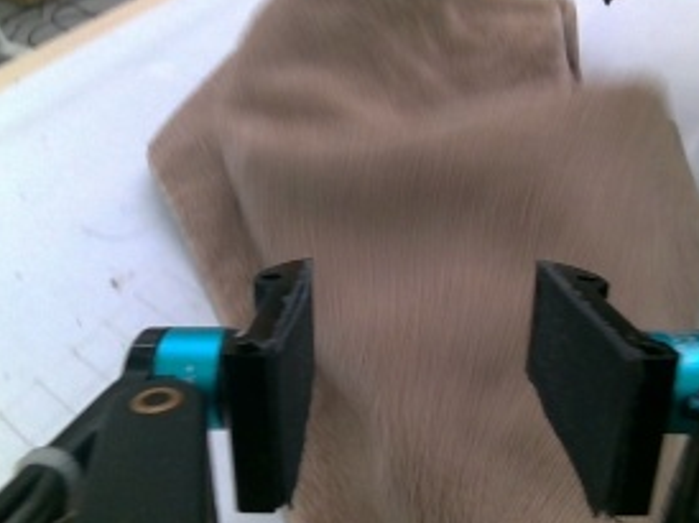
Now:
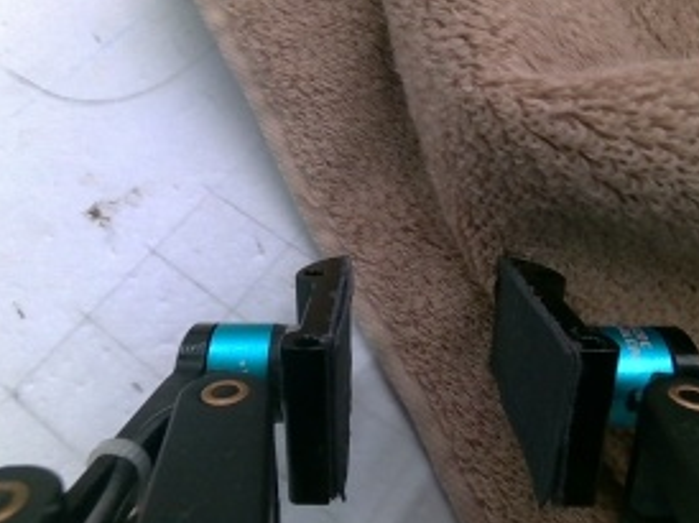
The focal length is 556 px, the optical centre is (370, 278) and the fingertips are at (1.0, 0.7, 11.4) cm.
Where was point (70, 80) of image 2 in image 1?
[108, 228]
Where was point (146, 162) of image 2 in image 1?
[139, 262]
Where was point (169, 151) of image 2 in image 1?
[149, 257]
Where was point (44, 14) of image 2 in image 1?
[99, 199]
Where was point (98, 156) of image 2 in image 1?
[117, 261]
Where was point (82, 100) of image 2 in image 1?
[114, 238]
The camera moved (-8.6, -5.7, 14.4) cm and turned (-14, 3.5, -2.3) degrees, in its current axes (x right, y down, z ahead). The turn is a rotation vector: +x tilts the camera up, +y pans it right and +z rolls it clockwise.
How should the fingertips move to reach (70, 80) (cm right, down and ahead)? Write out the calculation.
Match in image 1: (108, 228)
Lens distortion: small
Corrected for the turn = (108, 228) rotated by (14, -3.5, 2.3) degrees = (54, 68)
Shift in x = 54 − 70 = -16 px
Pixels from centre = 54 − 370 = -316 px
Depth = (focal length × move right − pixels from centre × move ahead) / shift = (556 × (-8.6) − (-316) × 14.4) / (-16) = (-4781.6 − (-4550.4)) / (-16) = -231.2 / (-16) = 14.4 cm
Right of the camera = (x − centre x) × depth / focal length = (70 − 370) × 14.4 / 556 = -7.8 cm
Down from the camera = (y − centre y) × depth / focal length = (80 − 278) × 14.4 / 556 = -5.1 cm
Offset = (right, down, depth) − fingertips = (-7.8, -5.1, 14.4) − (1.0, 0.7, 11.4) = (-8.8, -5.8, 3.0) cm
Would closing now pinch that exact spot? no
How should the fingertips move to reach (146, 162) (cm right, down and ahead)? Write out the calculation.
Match in image 1: (139, 262)
Lens distortion: small
Corrected for the turn = (139, 262) rotated by (14, -3.5, 2.3) degrees = (91, 109)
Shift in x = 91 − 146 = -55 px
Pixels from centre = 91 − 370 = -279 px
Depth = (focal length × move right − pixels from centre × move ahead) / shift = (556 × (-8.6) − (-279) × 14.4) / (-55) = (-4781.6 − (-4017.6)) / (-55) = -764 / (-55) = 13.9 cm
Right of the camera = (x − centre x) × depth / focal length = (146 − 370) × 13.9 / 556 = -5.6 cm
Down from the camera = (y − centre y) × depth / focal length = (162 − 278) × 13.9 / 556 = -2.9 cm
Offset = (right, down, depth) − fingertips = (-5.6, -2.9, 13.9) − (1.0, 0.7, 11.4) = (-6.6, -3.6, 2.5) cm
Would closing now pinch that exact spot? no
